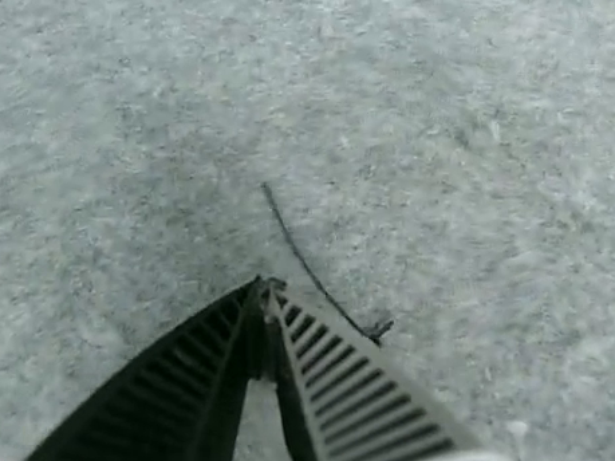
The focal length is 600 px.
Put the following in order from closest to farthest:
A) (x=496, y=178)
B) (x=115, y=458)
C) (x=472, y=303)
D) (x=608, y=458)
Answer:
(x=115, y=458)
(x=608, y=458)
(x=472, y=303)
(x=496, y=178)

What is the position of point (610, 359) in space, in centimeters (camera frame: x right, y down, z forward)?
(8.9, 3.8, 18.5)

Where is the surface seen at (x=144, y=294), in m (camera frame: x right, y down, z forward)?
(-0.057, 0.022, 0.209)

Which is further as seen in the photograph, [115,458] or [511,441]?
[511,441]

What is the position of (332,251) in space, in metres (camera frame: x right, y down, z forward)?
(0.009, 0.007, 0.212)

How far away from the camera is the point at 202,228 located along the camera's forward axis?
222 millimetres

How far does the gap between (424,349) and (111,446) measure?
12.3 centimetres

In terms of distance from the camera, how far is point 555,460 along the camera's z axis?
17.2cm

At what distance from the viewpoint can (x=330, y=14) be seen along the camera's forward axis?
0.282 metres

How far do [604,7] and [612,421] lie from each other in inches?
7.18

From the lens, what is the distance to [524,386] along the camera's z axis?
0.600 ft

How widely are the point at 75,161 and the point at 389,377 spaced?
0.619 feet

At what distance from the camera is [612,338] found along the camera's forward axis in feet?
0.618

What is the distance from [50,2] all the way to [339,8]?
15.1cm

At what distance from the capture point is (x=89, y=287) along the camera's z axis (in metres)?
0.212

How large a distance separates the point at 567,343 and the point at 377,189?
0.081m

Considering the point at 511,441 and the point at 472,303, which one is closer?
the point at 511,441

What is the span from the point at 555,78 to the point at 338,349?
0.613 ft

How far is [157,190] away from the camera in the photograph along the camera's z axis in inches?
9.17

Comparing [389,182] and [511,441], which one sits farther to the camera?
[389,182]

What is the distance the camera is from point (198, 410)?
9.5 cm

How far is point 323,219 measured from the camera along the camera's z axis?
220mm

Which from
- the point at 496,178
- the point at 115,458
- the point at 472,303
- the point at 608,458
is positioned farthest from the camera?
the point at 496,178
